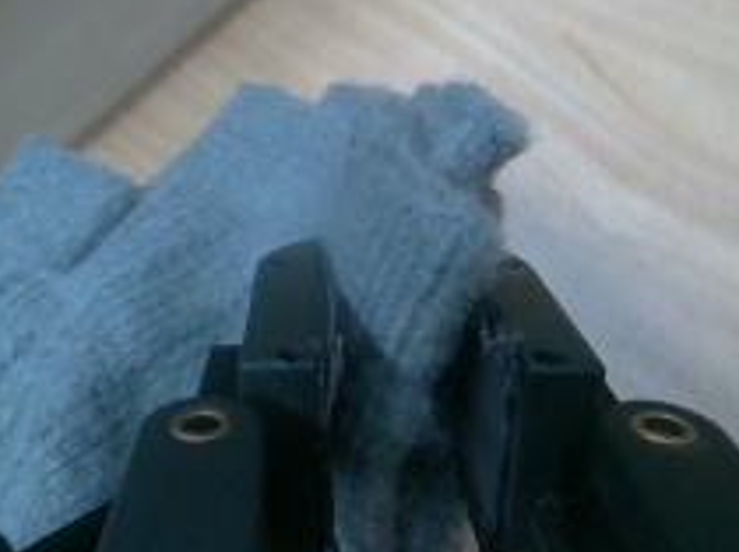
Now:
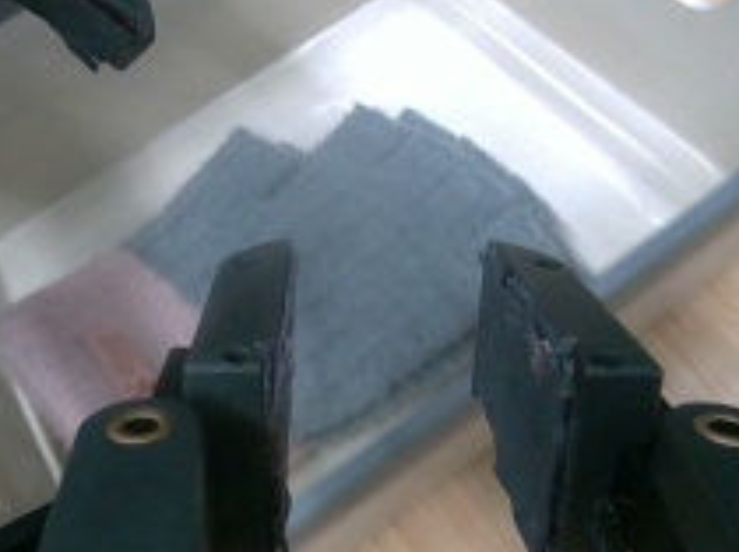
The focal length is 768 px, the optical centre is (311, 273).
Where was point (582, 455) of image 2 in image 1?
on the gripper
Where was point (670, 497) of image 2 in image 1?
on the gripper
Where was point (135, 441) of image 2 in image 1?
on the gripper
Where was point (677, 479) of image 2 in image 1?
on the gripper
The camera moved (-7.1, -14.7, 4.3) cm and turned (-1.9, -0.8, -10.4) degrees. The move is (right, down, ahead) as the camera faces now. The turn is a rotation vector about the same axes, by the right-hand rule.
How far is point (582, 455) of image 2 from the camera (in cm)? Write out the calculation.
In image 1: it moves with the camera, so can't triangulate
Depth by eye: about 7.6 cm
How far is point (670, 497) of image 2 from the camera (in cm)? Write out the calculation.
In image 1: it moves with the camera, so can't triangulate
Depth by eye: about 6.8 cm
